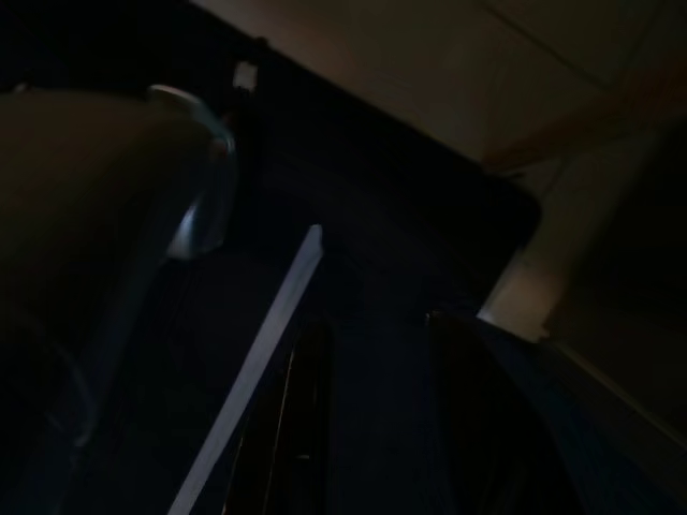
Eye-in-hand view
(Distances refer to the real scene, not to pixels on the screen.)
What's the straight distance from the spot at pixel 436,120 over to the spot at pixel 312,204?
20.1 centimetres
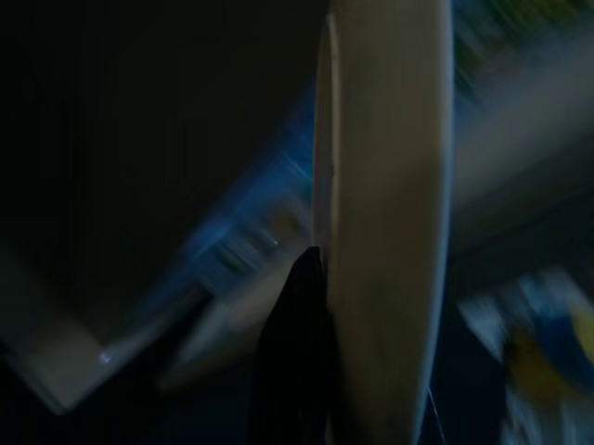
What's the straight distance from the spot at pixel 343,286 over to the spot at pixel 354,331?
0.8 centimetres
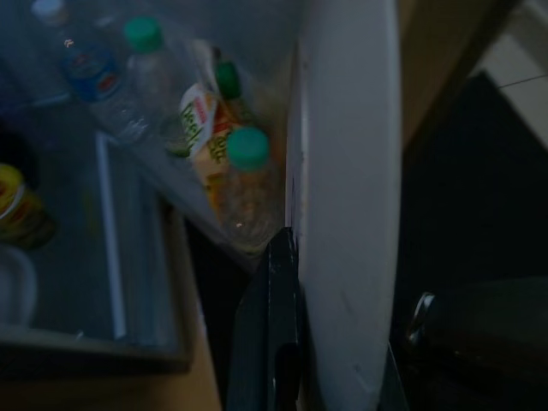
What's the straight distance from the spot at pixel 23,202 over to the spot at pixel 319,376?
49.6 centimetres
